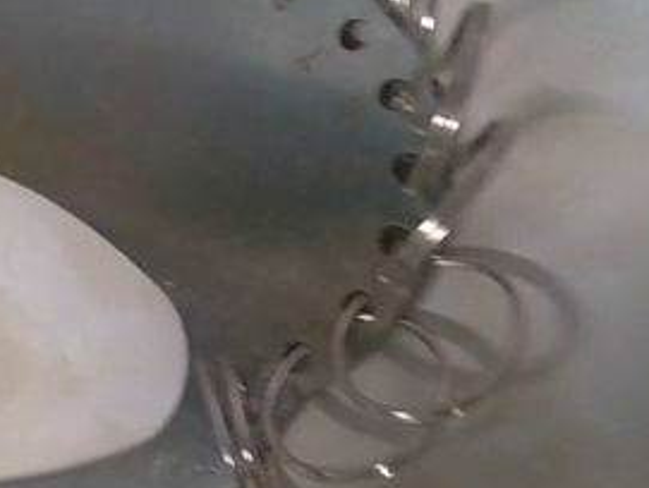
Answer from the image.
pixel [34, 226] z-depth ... 5.4 in
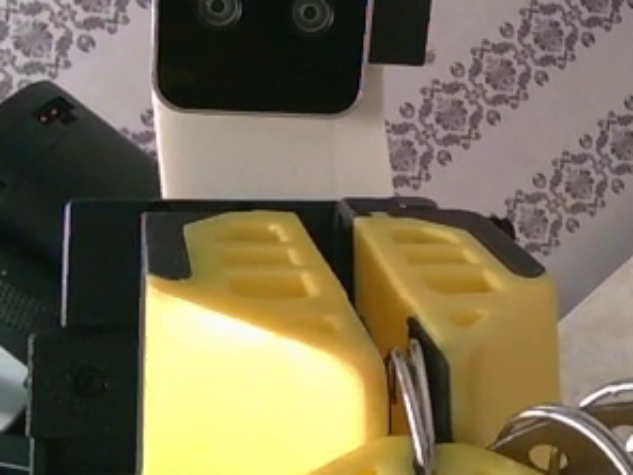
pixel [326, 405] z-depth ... 3.8 in
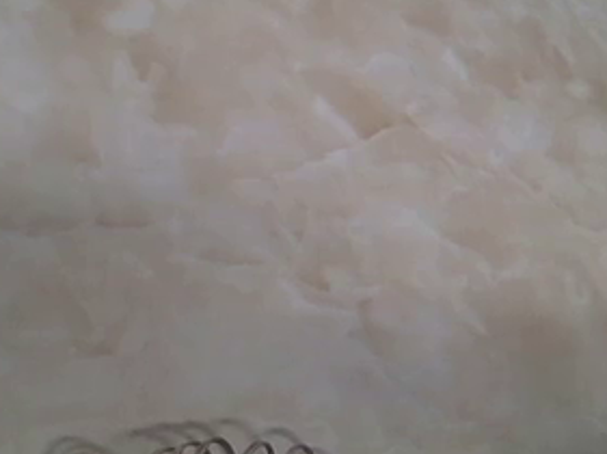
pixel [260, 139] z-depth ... 12.8 in
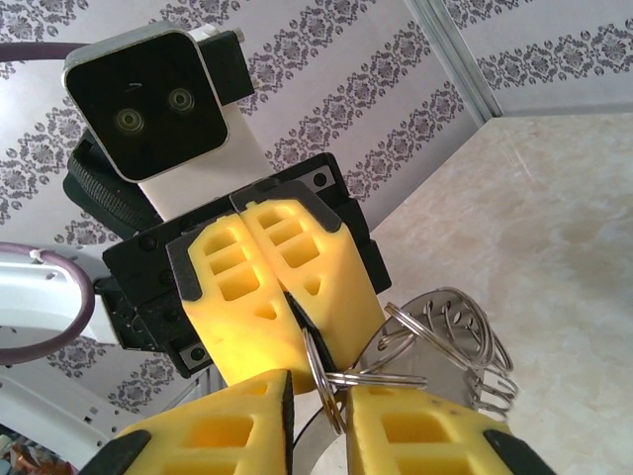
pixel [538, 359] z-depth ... 14.0 in
